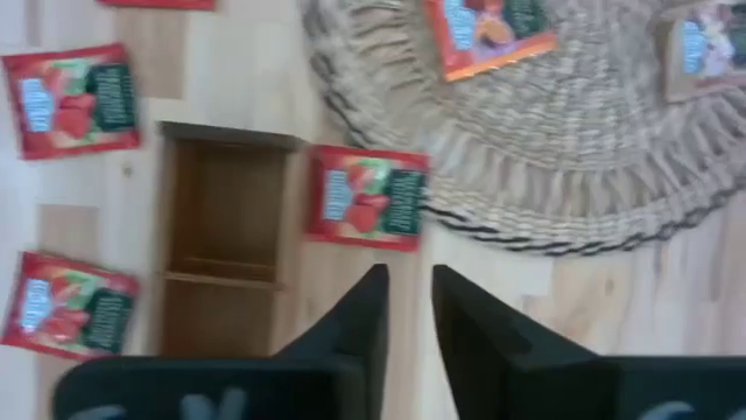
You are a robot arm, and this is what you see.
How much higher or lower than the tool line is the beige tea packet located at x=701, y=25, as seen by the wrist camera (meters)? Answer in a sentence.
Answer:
The TCP, moving up or down in the tool frame to center on the beige tea packet located at x=701, y=25, needs to go 0.08 meters up.
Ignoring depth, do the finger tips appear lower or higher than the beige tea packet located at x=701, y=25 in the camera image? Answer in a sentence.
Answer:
The finger tips are lower in the camera image.
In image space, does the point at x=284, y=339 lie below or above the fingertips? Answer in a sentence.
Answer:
In the photo, the point at x=284, y=339 is below the fingertips.
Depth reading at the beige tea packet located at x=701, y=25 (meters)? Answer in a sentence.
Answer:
The distance between the lens and the beige tea packet located at x=701, y=25 is 0.25 meters.
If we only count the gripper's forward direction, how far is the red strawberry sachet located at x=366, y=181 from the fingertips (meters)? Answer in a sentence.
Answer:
To be level with the red strawberry sachet located at x=366, y=181, the gripper must still advance 0.14 meters.
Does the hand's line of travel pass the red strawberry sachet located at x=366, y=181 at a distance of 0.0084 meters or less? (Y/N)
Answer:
N
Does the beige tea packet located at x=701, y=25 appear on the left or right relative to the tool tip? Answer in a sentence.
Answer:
With the gripper as reference, the beige tea packet located at x=701, y=25 sits to the right.
